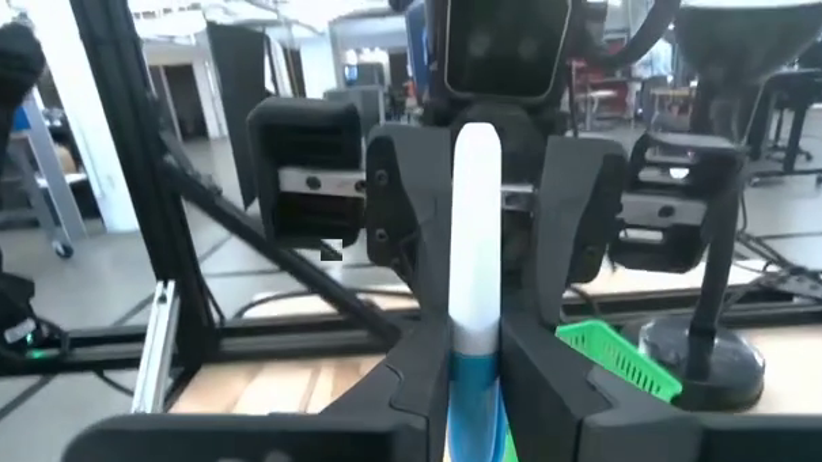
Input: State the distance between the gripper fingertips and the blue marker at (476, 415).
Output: About 0.9 in.
